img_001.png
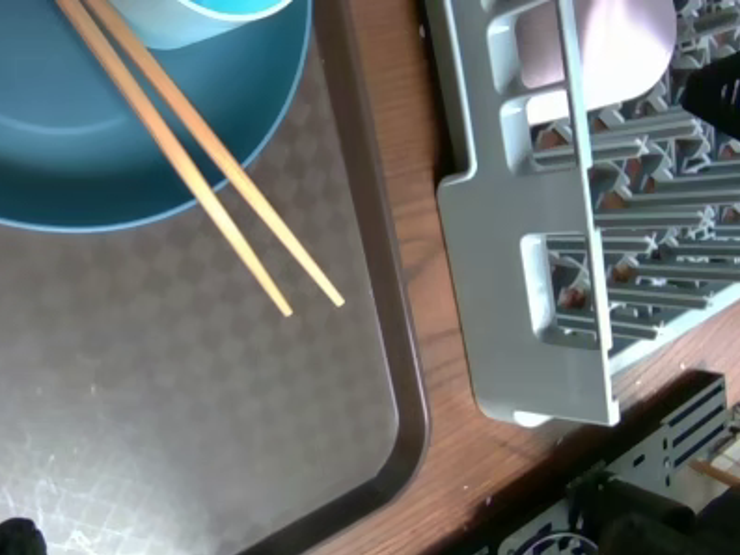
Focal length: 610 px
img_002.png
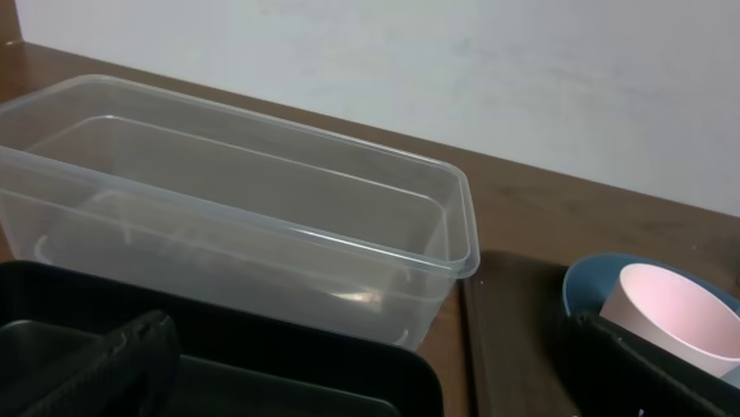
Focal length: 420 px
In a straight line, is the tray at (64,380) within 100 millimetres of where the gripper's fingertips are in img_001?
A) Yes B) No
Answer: B
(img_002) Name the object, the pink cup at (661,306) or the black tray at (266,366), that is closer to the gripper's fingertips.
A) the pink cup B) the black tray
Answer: B
